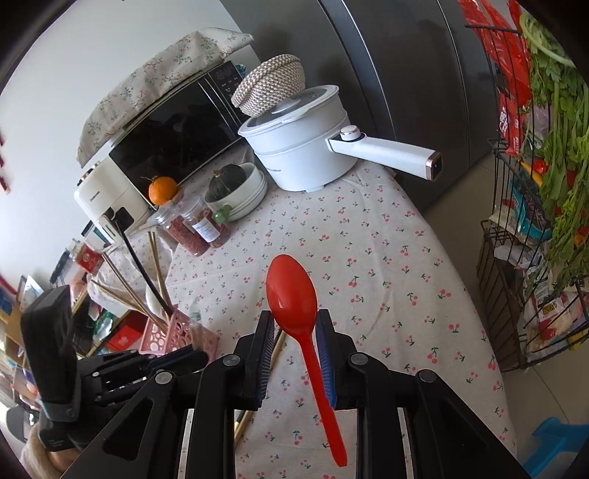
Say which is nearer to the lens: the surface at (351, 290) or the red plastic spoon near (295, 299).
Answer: red plastic spoon near (295, 299)
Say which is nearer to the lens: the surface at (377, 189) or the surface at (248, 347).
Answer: surface at (248, 347)
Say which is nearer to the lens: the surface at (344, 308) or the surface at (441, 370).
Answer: surface at (441, 370)
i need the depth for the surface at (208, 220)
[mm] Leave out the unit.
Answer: 455
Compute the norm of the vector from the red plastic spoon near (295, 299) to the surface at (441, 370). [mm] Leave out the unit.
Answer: 189
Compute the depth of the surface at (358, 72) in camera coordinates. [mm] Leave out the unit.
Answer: 367
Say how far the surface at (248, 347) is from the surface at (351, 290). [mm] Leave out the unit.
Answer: 227
